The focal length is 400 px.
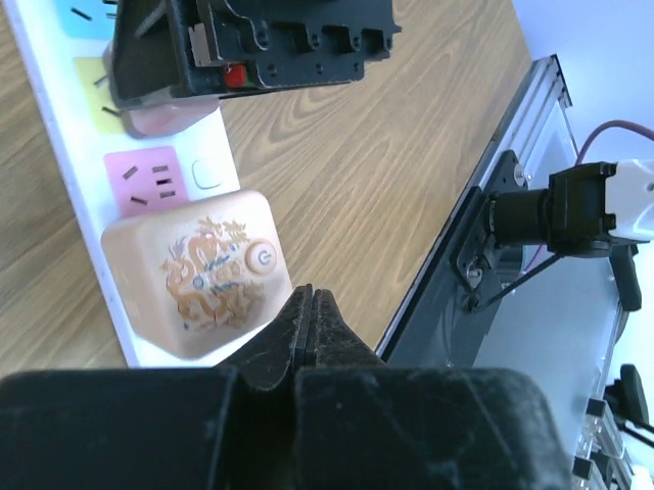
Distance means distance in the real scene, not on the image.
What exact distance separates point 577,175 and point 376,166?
7.47 inches

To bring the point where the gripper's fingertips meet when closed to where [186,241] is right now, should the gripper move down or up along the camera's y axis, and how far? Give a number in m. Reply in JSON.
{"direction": "up", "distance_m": 0.020}

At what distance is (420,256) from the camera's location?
38.5 cm

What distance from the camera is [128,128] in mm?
191

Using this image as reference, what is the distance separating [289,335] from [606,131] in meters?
0.746

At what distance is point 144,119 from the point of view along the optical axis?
0.587 ft

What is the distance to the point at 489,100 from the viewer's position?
0.483 meters

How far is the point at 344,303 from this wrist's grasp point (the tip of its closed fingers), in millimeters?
170

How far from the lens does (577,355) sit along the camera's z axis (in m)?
0.671

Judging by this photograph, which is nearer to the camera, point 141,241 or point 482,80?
point 141,241

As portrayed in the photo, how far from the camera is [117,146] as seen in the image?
18.8 centimetres

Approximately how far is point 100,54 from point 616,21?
0.629 meters

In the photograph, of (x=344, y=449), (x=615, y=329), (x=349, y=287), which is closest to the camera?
(x=344, y=449)

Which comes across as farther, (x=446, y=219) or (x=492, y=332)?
(x=492, y=332)

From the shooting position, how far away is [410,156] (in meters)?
0.376

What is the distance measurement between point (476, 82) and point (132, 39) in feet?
1.355

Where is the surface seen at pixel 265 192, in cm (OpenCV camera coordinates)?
(-4.3, -3.9, 26.9)

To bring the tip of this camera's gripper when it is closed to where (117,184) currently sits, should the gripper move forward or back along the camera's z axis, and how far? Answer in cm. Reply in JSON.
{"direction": "forward", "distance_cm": 3.7}

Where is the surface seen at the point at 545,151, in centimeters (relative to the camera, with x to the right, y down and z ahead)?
(31.9, -14.7, 58.8)

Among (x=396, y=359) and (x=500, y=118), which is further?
(x=500, y=118)

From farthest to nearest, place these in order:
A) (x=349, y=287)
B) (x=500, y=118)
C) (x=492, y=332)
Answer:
(x=500, y=118) > (x=492, y=332) > (x=349, y=287)

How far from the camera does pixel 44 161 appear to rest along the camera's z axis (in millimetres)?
187

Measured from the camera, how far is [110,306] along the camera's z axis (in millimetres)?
201

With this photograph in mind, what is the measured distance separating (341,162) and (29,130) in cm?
20.0

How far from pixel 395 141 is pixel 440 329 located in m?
0.190

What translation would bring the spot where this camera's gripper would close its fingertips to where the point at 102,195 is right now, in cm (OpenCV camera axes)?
(-9.9, -4.2, 3.3)

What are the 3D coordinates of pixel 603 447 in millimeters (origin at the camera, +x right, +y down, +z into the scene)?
(502, 361, 725)
